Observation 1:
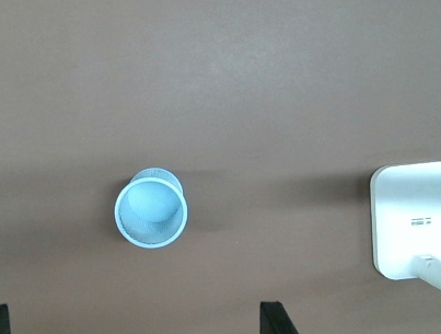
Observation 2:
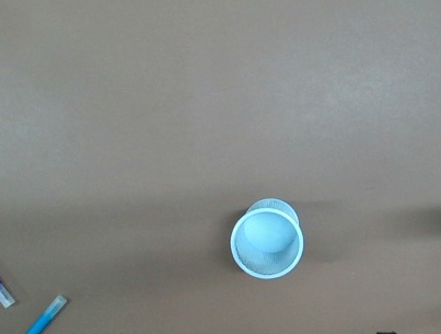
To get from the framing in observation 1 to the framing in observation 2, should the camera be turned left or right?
Left.
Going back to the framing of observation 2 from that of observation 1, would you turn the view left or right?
Left.
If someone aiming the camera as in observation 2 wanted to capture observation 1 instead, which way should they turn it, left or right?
Right.
